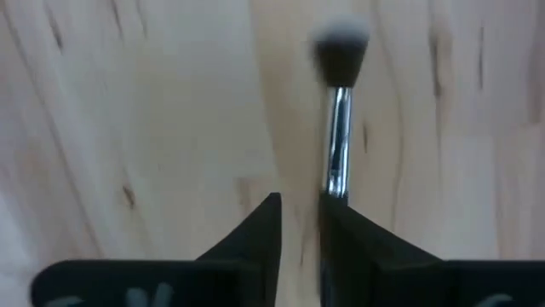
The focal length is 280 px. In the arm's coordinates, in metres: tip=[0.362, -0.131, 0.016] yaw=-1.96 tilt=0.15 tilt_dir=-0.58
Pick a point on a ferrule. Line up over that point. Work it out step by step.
Ferrule: pixel (338, 174)
Spot straight below the gripper: (293, 183)
Gap right in the image ≈ 0.021 m
Gap up in the image ≈ 0.004 m
Image right, in the arm's axes = (cos(yaw), sin(yaw)) = (cos(-1.96), sin(-1.96)) = (-0.379, -0.925)
Image up, in the arm's axes = (-sin(yaw), cos(yaw)) = (0.925, -0.379)
Move = gap right * image right + gap up * image up = 0.021 * (-0.379, -0.925) + 0.004 * (0.925, -0.379) = (-0.004, -0.021) m
New position = tip + move = (0.362, -0.131) + (-0.004, -0.021) = (0.358, -0.152) m
Distance to move = sqrt((-0.004)^2 + (-0.021)^2) = 0.021 m
Lined up before the move (within 0.02 m)? 0.021 >= 0.02, so no
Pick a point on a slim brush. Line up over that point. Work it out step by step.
Slim brush: pixel (340, 120)
Spot straight below the gripper: (293, 183)
Gap right in the image ≈ 0.020 m
Gap up in the image ≈ 0.030 m
Image right, in the arm's axes = (cos(yaw), sin(yaw)) = (cos(-1.96), sin(-1.96)) = (-0.379, -0.925)
Image up, in the arm's axes = (-sin(yaw), cos(yaw)) = (0.925, -0.379)
Move = gap right * image right + gap up * image up = 0.020 * (-0.379, -0.925) + 0.030 * (0.925, -0.379) = (0.020, -0.030) m
New position = tip + move = (0.362, -0.131) + (0.020, -0.030) = (0.382, -0.161) m
Distance to move = sqrt(0.020^2 + (-0.030)^2) = 0.036 m
Lined up before the move (within 0.02 m)? 0.036 >= 0.02, so no
